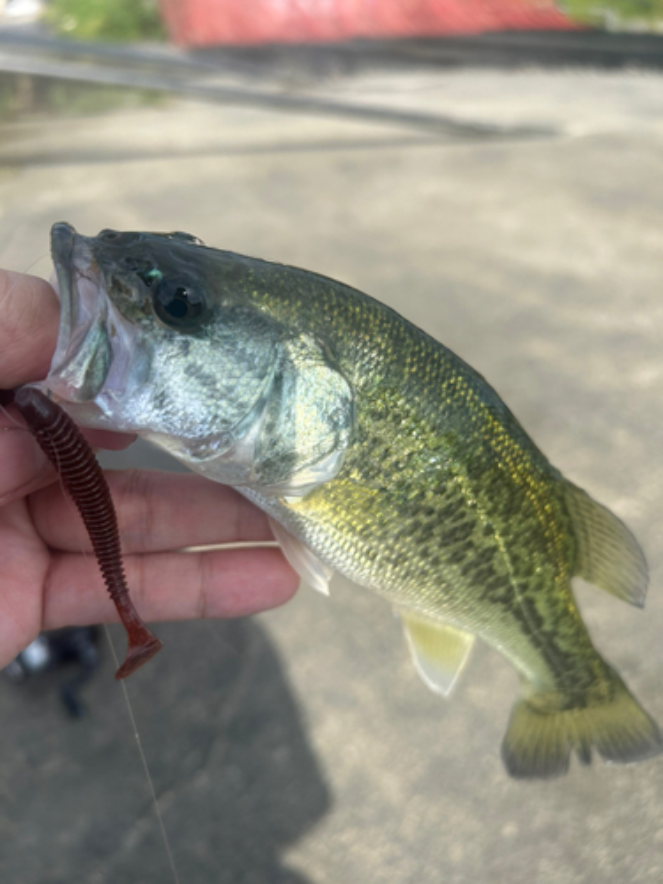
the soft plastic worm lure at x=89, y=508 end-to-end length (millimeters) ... 72
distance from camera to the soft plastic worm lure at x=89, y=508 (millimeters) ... 235
